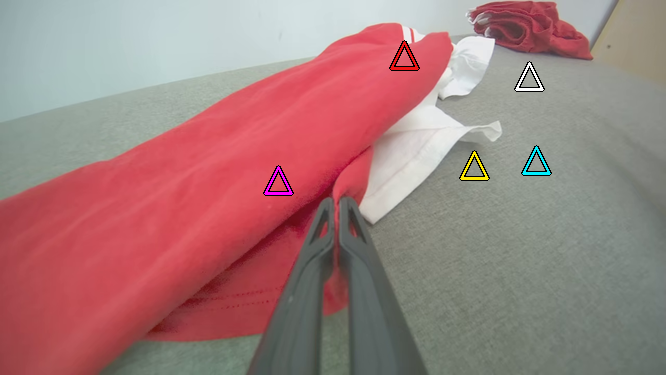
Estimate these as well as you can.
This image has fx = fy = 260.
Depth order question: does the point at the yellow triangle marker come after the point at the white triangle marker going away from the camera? no
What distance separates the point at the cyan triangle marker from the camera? 193mm
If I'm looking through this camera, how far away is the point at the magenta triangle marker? 132mm
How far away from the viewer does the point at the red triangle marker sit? 182mm
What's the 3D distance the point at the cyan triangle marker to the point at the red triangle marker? 133mm
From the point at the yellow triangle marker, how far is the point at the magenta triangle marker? 145mm
